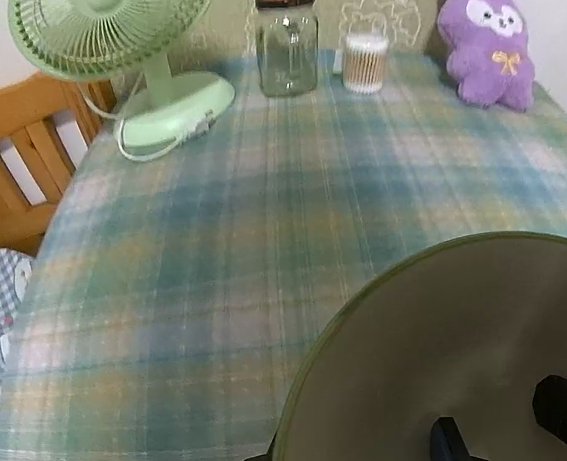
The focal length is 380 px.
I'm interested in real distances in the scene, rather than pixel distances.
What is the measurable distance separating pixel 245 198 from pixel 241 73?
297mm

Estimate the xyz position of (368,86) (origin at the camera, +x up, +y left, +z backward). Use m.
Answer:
(0.197, -0.102, -0.474)

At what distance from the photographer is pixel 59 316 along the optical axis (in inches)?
11.52

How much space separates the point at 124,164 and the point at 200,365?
28.9 centimetres

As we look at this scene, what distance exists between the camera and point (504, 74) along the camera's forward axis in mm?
422

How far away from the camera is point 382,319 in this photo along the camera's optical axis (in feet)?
0.303

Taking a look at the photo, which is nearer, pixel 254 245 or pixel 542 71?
pixel 254 245

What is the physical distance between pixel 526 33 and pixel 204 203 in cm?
50.4

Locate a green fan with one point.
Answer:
(117, 13)

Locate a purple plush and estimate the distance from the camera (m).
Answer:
(487, 43), 0.418 m

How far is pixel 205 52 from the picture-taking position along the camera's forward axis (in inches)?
22.18

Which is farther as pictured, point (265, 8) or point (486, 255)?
point (265, 8)

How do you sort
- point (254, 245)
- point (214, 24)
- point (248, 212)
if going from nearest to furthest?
point (254, 245) < point (248, 212) < point (214, 24)

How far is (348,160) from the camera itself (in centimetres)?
38.0

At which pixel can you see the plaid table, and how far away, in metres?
[302, 216], 0.331 metres

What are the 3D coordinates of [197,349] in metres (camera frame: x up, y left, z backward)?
(-0.081, 0.063, -0.255)

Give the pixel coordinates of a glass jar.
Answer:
(287, 43)

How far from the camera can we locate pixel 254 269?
29.7 centimetres

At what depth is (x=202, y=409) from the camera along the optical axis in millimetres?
225

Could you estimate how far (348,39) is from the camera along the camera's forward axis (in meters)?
0.449

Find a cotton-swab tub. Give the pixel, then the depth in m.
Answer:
(364, 61), 0.447 m

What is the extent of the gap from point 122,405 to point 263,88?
1.349 feet
